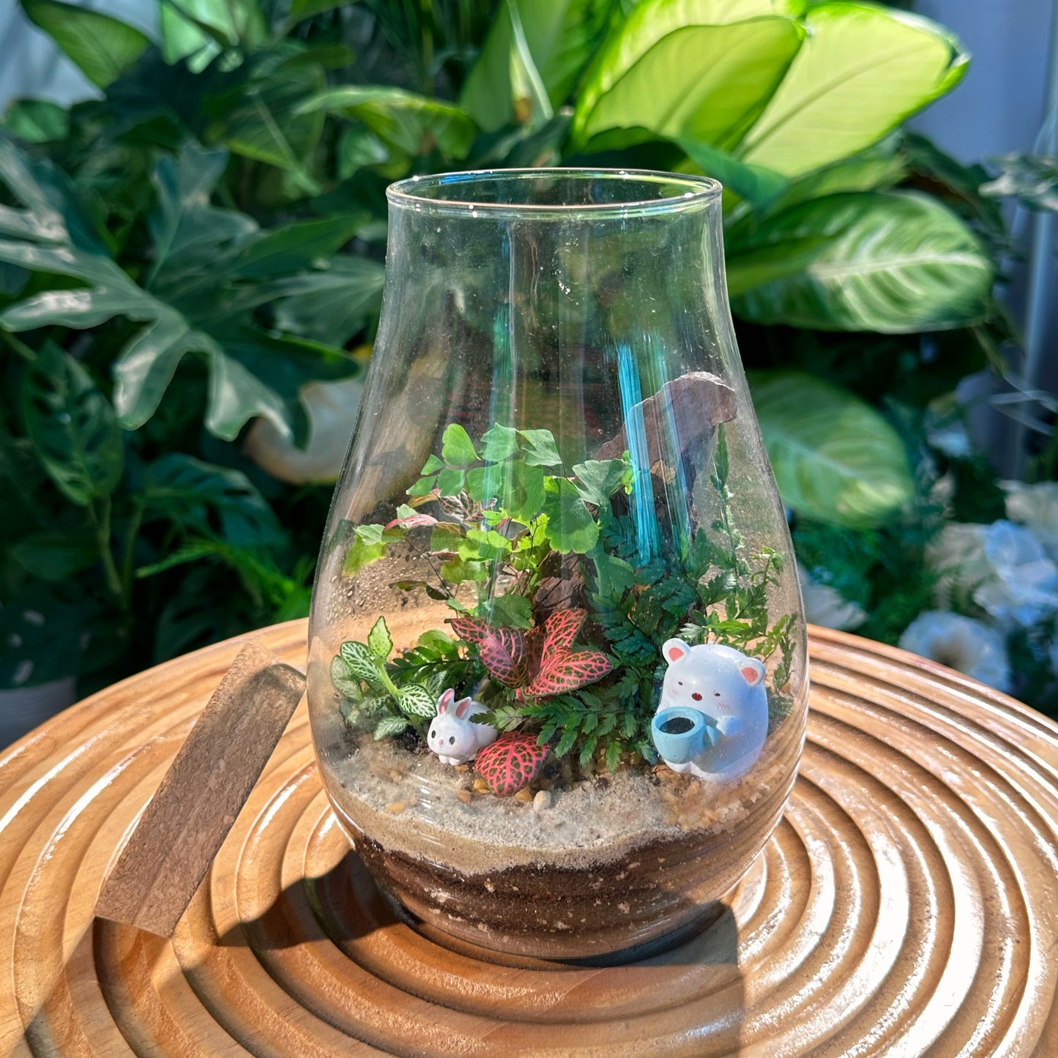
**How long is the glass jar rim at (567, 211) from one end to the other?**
around 4.3 inches

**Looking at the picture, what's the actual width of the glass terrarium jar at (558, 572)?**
around 5.9 inches

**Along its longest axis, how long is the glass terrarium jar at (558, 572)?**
around 9.9 inches

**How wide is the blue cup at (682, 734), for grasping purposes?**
around 0.8 inches

